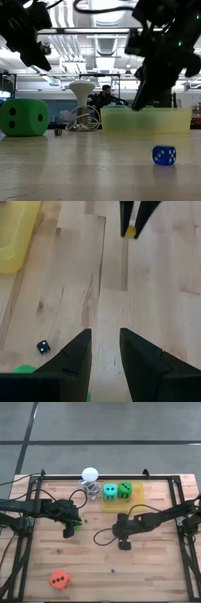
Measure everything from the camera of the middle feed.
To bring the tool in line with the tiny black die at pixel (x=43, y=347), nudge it left.
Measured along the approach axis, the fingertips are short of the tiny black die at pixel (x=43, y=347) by 4 in.
